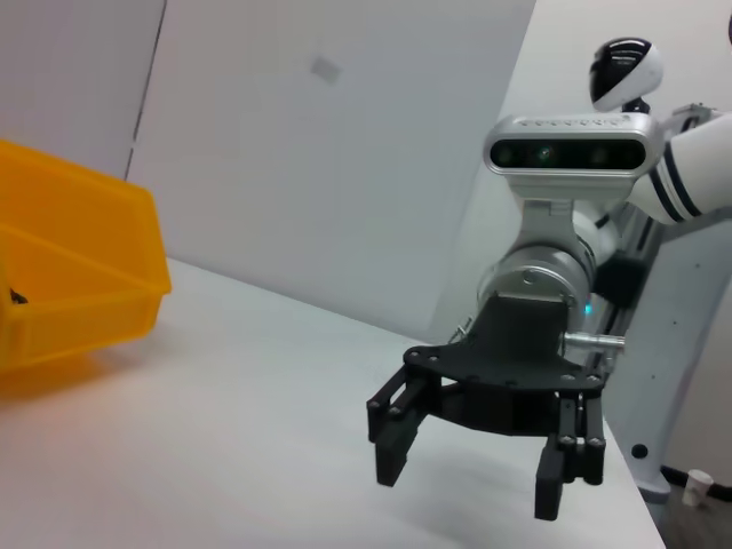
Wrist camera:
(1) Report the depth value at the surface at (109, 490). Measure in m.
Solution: 0.346 m.
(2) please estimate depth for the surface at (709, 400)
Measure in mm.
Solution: 2491 mm.
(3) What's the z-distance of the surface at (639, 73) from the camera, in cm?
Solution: 181.3 cm.
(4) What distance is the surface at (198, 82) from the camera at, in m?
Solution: 0.805 m.
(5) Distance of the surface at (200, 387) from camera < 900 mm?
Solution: Yep.
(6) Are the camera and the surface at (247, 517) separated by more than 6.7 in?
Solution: Yep.
